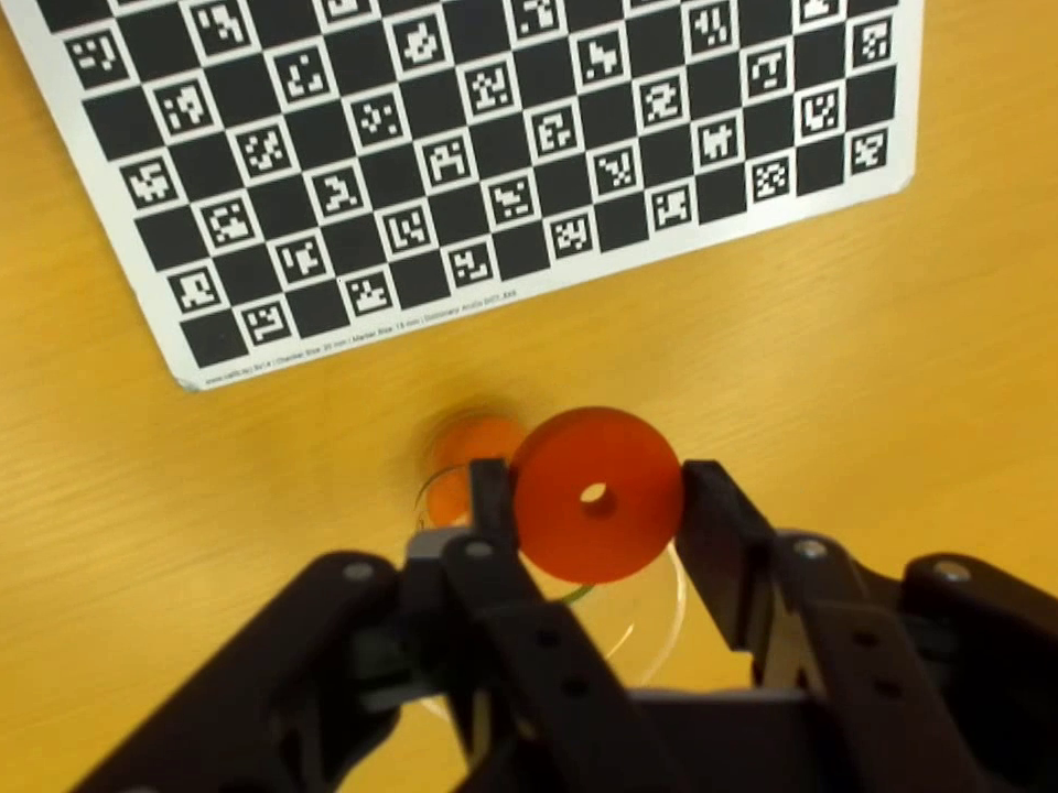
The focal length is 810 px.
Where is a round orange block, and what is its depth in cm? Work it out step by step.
Pixel: (597, 534)
Edges: (593, 408), (602, 584)
Size in the image = √((602 - 593)² + (584 - 408)²) = 176 px
Physical size ≈ 3.5 cm
Depth = focal length × physical size / size in the image = 810 × 3.5 / 176 = 16.1 cm
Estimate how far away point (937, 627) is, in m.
0.114
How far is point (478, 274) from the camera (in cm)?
30.8
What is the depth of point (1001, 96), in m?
0.319
